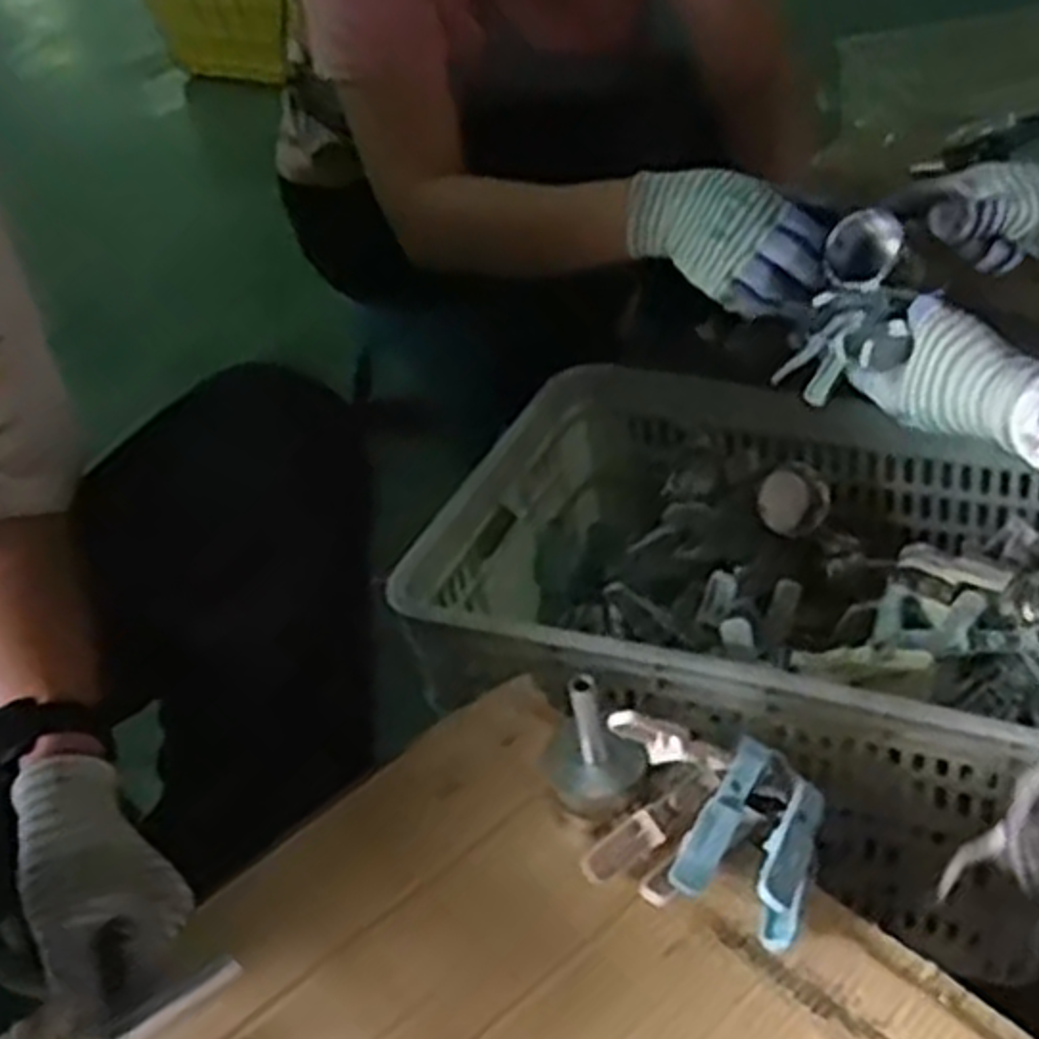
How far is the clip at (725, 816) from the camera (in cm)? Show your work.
Opposite edges: (768, 748), (681, 893)
True size ≈ 9.7 cm
Size in pixels = √((768 − 681)² + (893 − 748)²) = 169 px
Focal length ≈ 1290 px
Depth = focal length × true size / size in pixels = 1290 × 9.7 / 169 = 74.0 cm
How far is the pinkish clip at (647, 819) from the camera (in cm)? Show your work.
Opposite edges: (591, 881), (703, 778)
True size ≈ 9.0 cm
Size in pixels = √((703 − 591)² + (881 − 778)²) = 152 px
Depth = focal length × true size / size in pixels = 1290 × 9.0 / 152 = 76.4 cm
